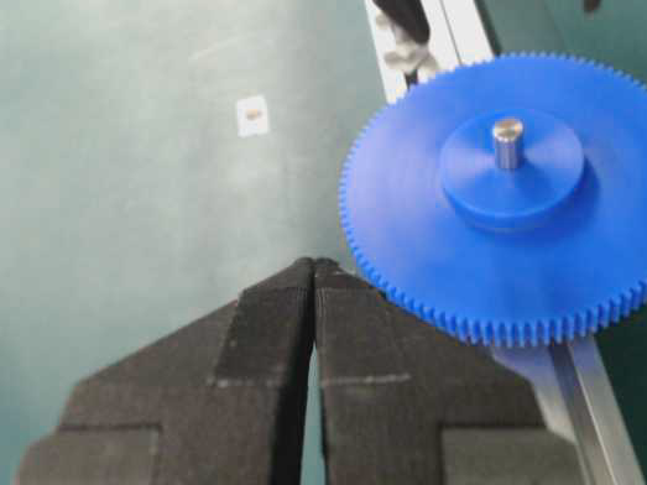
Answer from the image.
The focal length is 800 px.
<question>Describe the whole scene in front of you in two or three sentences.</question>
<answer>My dark gripper fingers reach in from the bottom of the view, close together, next to a large blue toothed gear. The gear has a raised round hub with a metal pin through its centre, and it sits over a silvery metal rail. The surface beneath is a dull green, with a small white patch on it near the top.</answer>
<question>How far is the spot at column 156, row 60 beyond the spot at column 468, row 125 as seen from the camera? No need to be exact.</question>
<answer>7 inches</answer>
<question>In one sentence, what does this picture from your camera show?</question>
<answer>It shows my dark gripper fingers beside a big blue gear mounted on a metal pin, above a metal rail and a green surface.</answer>
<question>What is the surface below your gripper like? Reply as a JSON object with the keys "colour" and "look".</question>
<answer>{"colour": "dull green", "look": "flat and mostly plain, with a small white patch"}</answer>
<question>Are the camera and the spot at column 593, row 375 less than 20 inches apart? Write 1 for yes and 0 for no.</question>
<answer>1</answer>
<question>Quick one: depth of the spot at column 568, row 63? No need to be exact.</question>
<answer>14 inches</answer>
<question>For this image, is the shaft seen at column 509, row 142 less than 5 inches away from the camera? Write 1 for yes and 0 for no.</question>
<answer>0</answer>
